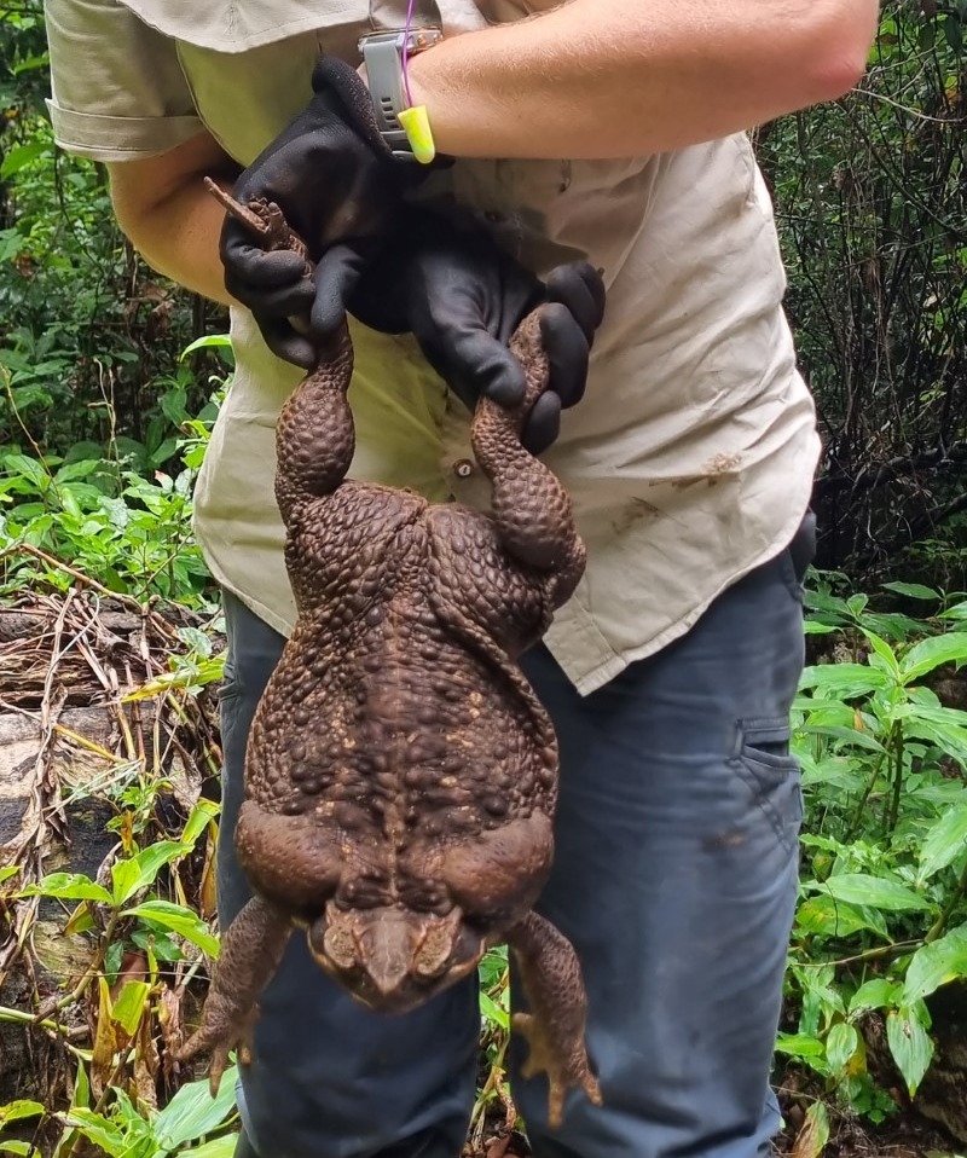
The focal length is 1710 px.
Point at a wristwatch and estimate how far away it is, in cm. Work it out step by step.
Position in the image: (393, 80)
Opposite edges: (393, 155), (397, 29)
Span in the image = √((397 - 393)² + (155 - 29)²) = 126 px
Physical span ≈ 6.5 cm
Depth = focal length × physical span / span in the image = 1710 × 6.5 / 126 = 88.2 cm
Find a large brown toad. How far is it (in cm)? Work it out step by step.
Position in the image: (409, 737)
Opposite edges: (348, 339), (397, 1009)
Span in the image = √((397 - 348)² + (1009 - 339)²) = 672 px
Physical span ≈ 32.3 cm
Depth = focal length × physical span / span in the image = 1710 × 32.3 / 672 = 82.2 cm
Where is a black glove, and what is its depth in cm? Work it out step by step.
Position in the image: (317, 207)
Opposite edges: (271, 349), (358, 76)
Span in the image = √((358 - 271)² + (349 - 76)²) = 287 px
Physical span ≈ 14.9 cm
Depth = focal length × physical span / span in the image = 1710 × 14.9 / 287 = 88.8 cm
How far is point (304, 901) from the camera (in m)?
0.793
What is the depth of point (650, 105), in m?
0.856
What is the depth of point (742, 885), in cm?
103.8
